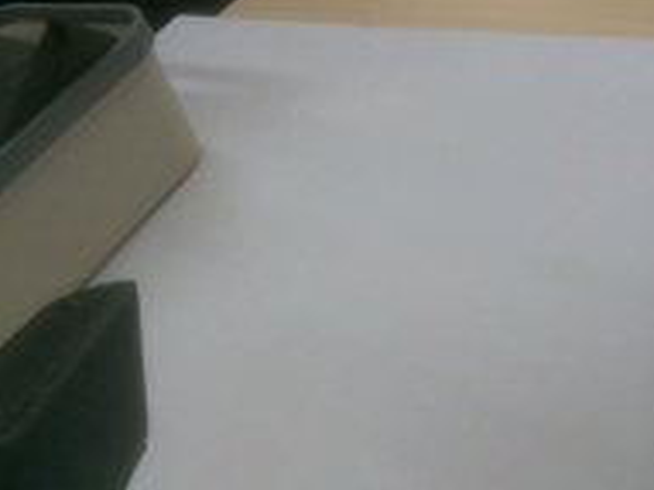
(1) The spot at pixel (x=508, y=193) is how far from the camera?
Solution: Roughly 34.4 centimetres
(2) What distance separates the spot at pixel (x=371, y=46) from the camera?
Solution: Roughly 48.2 centimetres
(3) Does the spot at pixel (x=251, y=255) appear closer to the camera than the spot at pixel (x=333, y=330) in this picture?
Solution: No
